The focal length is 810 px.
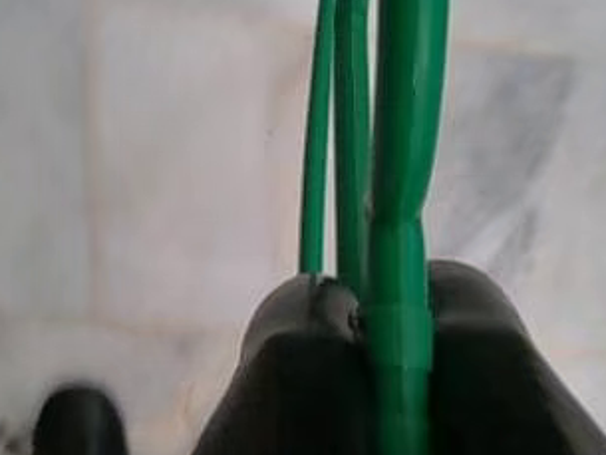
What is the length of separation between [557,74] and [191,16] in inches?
12.13

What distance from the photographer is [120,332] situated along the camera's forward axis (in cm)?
63.4

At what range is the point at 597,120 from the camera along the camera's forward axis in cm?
69.9

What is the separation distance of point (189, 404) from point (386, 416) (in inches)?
23.56

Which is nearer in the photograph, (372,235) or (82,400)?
(372,235)

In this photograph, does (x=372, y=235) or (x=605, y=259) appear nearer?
(x=372, y=235)

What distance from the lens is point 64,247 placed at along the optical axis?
0.631 m

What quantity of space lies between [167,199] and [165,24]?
5.47 inches

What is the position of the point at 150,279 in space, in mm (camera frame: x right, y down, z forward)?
(-122, 41, 639)

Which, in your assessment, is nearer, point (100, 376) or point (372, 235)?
point (372, 235)

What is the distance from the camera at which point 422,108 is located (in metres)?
0.069

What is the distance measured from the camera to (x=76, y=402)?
24.22 inches

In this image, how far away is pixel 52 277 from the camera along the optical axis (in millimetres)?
629

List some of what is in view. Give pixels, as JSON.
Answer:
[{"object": "thin green hanger", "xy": [410, 48]}]

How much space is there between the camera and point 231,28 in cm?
65.4

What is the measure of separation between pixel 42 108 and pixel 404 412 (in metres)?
0.617

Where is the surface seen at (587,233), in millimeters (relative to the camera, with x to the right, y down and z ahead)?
(240, 6, 694)

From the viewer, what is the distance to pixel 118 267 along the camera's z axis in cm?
63.6
